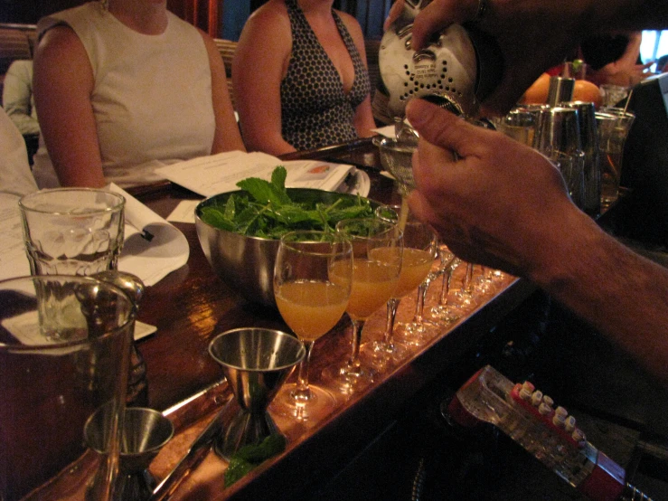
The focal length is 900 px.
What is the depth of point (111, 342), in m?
0.483
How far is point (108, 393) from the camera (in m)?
0.495
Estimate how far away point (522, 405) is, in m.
0.924
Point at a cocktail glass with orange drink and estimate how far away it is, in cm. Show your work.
Pixel: (310, 307)
Endpoints: (301, 419), (315, 231)
Span in pixels = √((315 - 301)² + (419 - 231)²) = 189 px
Physical span ≈ 15.1 cm
Distance = focal length × physical span / span in pixels = 900 × 15.1 / 189 = 71.9 cm
